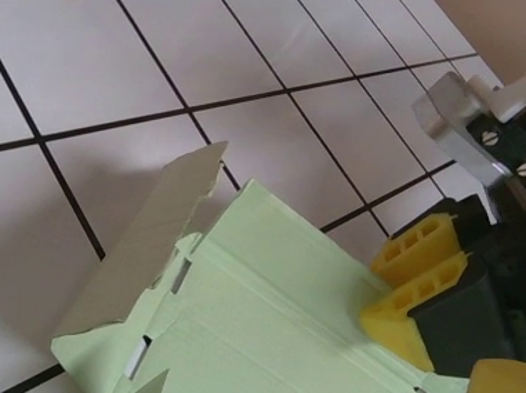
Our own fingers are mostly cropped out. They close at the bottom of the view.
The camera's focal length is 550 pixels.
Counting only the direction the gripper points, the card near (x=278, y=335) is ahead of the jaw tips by 14 cm.
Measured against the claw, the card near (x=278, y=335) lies right.
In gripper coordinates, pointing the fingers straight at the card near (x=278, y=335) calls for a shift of 4 cm to the right and 12 cm down.
